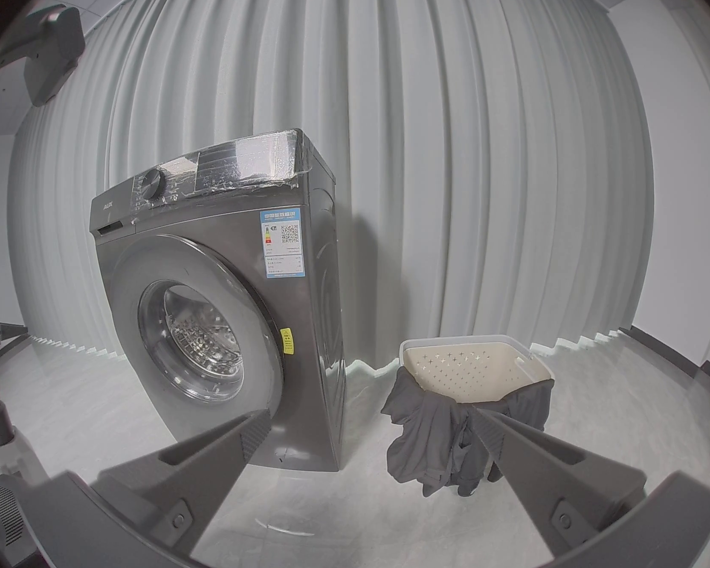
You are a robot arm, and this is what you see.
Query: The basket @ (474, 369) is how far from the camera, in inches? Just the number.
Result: 25.1
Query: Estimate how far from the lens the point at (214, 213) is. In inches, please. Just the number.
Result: 13.2
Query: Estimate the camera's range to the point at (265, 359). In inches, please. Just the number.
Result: 14.3
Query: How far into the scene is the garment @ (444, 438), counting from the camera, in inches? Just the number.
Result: 14.3
